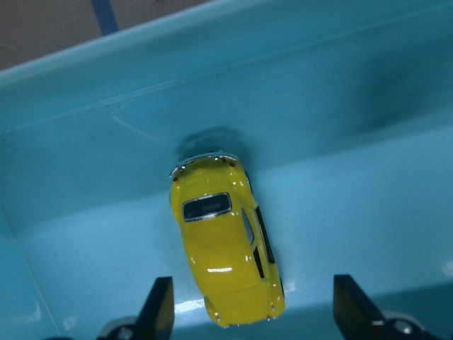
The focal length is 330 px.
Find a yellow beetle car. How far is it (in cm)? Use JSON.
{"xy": [214, 205], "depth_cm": 16.6}
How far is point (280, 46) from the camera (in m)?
0.167
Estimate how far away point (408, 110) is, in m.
0.174
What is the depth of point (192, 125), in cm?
18.8
